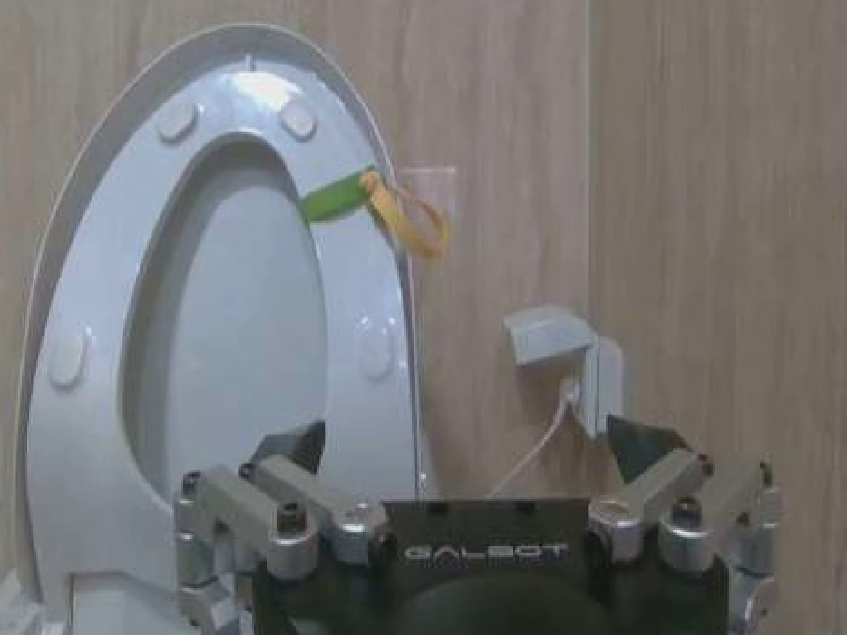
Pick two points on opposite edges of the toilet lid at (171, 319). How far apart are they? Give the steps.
Actual size ≈ 36.6 cm
Edge pixels: (27, 328), (411, 305)
Size in the image = √((411 - 27)² + (328 - 305)²) = 385 px
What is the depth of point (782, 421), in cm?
49.0
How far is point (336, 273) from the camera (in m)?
0.59
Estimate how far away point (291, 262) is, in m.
0.64
